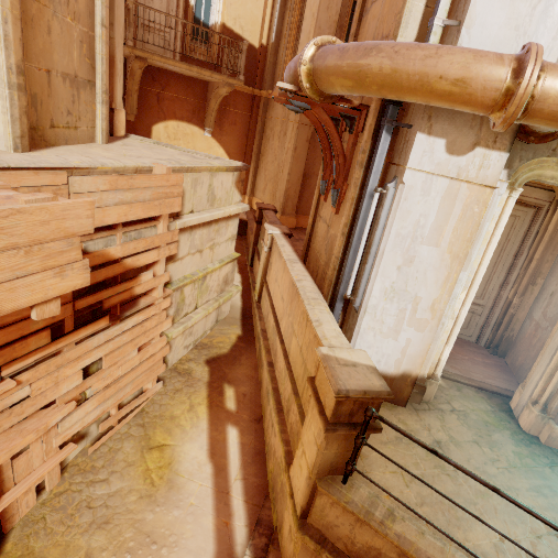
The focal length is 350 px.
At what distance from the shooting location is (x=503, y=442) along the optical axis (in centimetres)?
458

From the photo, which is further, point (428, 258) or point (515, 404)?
point (515, 404)

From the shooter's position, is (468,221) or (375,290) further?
(375,290)

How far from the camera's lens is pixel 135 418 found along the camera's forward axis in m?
6.34

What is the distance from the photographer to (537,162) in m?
3.82

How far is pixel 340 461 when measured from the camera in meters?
3.59

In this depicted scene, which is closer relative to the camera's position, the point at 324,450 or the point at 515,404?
the point at 324,450

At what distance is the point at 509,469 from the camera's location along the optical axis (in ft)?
13.7

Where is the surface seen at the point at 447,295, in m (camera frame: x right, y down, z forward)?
(2.11, 0.21, 4.26)

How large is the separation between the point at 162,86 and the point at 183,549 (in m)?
13.3

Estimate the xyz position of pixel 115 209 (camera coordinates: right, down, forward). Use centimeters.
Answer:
(-202, -86, 454)

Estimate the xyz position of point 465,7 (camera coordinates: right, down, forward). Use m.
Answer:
(1.91, -2.78, 3.51)

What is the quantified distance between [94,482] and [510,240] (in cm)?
812

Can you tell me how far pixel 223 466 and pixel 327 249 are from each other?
403 centimetres

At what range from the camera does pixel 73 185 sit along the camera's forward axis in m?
3.91

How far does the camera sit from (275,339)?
255 inches

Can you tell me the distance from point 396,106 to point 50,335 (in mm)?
4740

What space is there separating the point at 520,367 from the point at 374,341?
3450 millimetres

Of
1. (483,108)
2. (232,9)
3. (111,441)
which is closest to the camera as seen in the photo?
(483,108)

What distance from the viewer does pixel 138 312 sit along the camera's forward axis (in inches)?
235

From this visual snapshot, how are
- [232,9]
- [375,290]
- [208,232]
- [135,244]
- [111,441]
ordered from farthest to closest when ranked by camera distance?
1. [232,9]
2. [208,232]
3. [111,441]
4. [135,244]
5. [375,290]

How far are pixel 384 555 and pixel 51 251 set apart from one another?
386 centimetres

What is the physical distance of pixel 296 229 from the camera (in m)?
13.5
